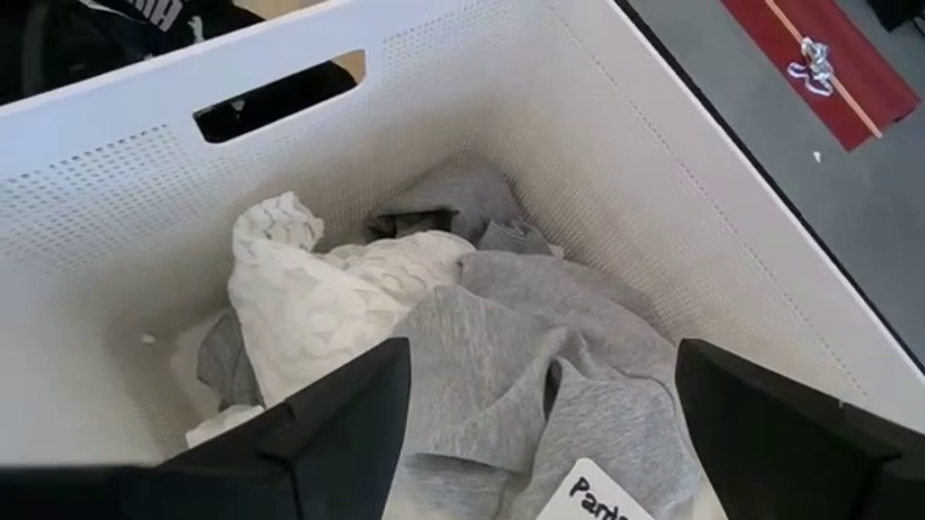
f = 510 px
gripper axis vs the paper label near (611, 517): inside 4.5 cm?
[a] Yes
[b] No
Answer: [b]
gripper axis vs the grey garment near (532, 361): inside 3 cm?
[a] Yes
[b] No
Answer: [b]
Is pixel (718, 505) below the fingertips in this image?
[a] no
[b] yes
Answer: [b]
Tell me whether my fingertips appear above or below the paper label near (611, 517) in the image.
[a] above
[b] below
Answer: [a]
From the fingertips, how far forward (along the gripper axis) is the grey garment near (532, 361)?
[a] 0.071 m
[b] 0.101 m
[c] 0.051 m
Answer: [b]
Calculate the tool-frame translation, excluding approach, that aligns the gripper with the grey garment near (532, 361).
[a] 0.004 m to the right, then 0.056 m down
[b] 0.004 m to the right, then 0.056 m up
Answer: [a]
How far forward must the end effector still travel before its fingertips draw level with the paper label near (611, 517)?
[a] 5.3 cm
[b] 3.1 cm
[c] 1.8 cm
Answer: [a]
